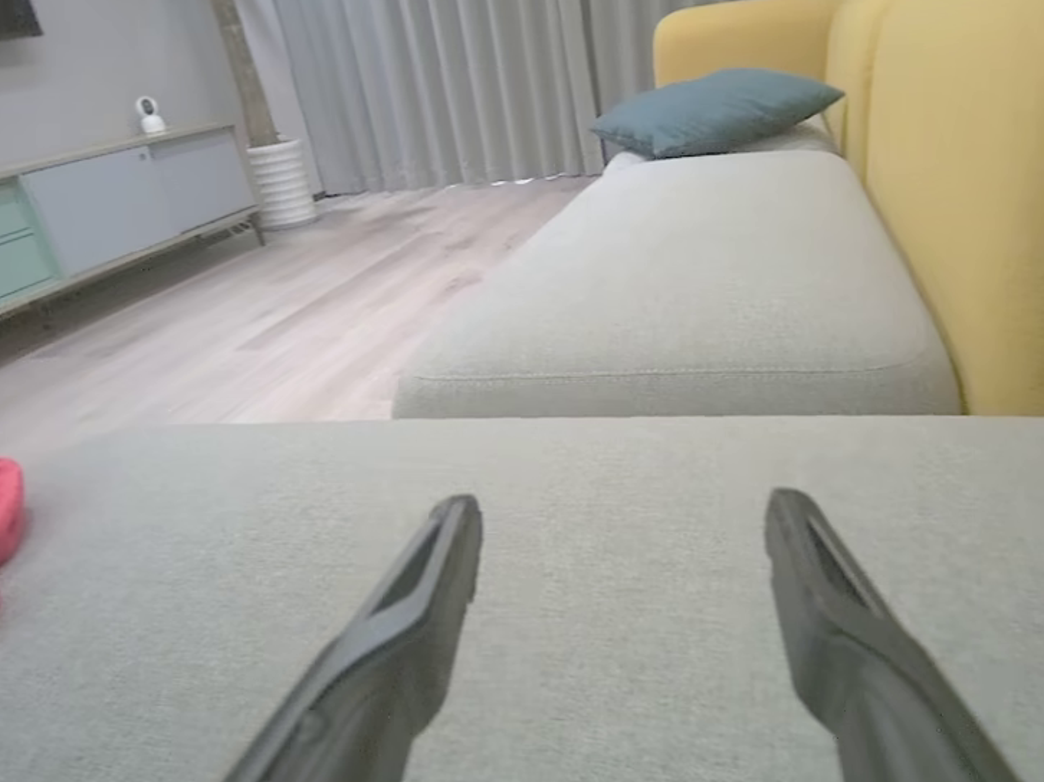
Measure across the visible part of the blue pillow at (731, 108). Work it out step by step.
Real size: about 51.5 cm
Endpoints: (611, 142), (822, 83)
Apparent size = sqrt((822 - 611)^2 + (142 - 83)^2) = 219 px
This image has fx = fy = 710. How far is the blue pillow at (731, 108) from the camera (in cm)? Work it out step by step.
Distance = focal length * real size / apparent size = 710 * 51.5 / 219 = 167.0 cm
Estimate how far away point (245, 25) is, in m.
3.312
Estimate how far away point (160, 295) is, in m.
2.546
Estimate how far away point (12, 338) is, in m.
2.300
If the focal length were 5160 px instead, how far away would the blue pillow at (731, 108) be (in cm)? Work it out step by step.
Distance = focal length * real size / apparent size = 5160 * 51.5 / 219 = 1213.4 cm
